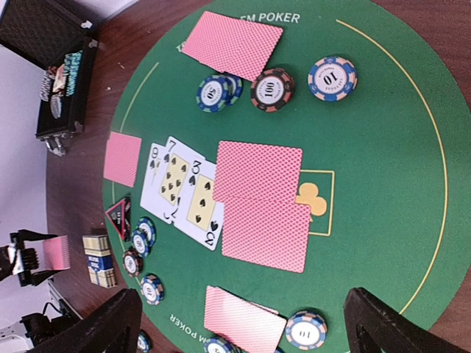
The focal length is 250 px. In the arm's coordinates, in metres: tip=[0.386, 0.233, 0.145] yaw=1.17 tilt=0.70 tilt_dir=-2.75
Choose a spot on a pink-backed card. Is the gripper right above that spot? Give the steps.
Pink-backed card: at (266, 233)
Going straight down, the gripper lands at: (320, 243)
Gap right in the image ≈ -0.052 m
Gap up in the image ≈ 0.006 m
Image right, in the arm's axes = (cos(yaw), sin(yaw)) = (cos(1.17), sin(1.17)) = (0.390, 0.921)
Image up, in the arm's axes = (-sin(yaw), cos(yaw)) = (-0.921, 0.390)
Move = gap right · image right + gap up · image up = -0.052 · (0.390, 0.921) + 0.006 · (-0.921, 0.390) = (-0.026, -0.046) m
Goal = tip + move = (0.386, 0.233) + (-0.026, -0.046) = (0.360, 0.187) m
Distance to move = √((-0.026)² + (-0.046)²) = 0.053 m
Lined up (within 0.02 m)? 0.053 ≥ 0.02, so no
